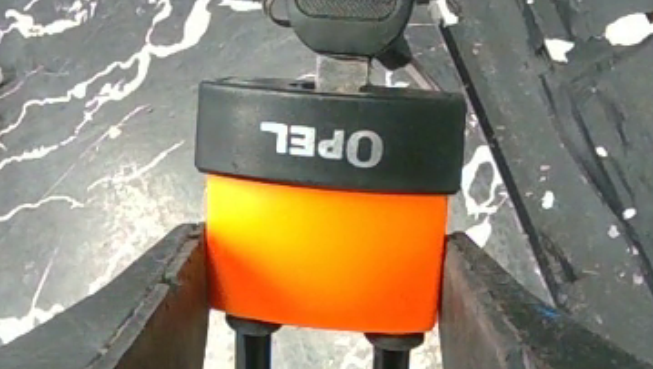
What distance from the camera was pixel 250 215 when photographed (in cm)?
13.3

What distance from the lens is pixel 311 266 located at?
0.132 metres

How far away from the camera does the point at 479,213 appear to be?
32.0 centimetres

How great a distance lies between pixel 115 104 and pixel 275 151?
0.278 metres

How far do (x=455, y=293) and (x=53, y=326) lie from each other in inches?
2.28

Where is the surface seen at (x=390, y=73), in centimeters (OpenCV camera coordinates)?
(2.8, -4.9, 34.2)

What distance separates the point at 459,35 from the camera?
0.345 metres

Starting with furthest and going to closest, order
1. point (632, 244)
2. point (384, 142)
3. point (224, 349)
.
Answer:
point (224, 349)
point (632, 244)
point (384, 142)

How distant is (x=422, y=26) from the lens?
343 mm

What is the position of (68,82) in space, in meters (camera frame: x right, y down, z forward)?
(-0.131, -0.052, 0.399)

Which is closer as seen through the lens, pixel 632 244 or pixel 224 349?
pixel 632 244

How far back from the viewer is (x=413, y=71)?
34.0 centimetres

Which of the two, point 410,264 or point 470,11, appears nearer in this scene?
point 410,264

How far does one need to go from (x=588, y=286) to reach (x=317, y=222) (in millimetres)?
208

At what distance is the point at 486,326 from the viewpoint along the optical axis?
98 millimetres

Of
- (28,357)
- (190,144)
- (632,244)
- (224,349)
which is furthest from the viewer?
(190,144)

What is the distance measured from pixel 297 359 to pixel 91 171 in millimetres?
139

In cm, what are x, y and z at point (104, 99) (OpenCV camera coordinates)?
(-11.0, -4.3, 39.0)

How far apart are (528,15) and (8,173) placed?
266 mm

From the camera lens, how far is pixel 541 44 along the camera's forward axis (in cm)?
33.0

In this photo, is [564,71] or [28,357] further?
[564,71]

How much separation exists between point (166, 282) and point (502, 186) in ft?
0.740

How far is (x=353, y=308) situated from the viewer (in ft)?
0.437
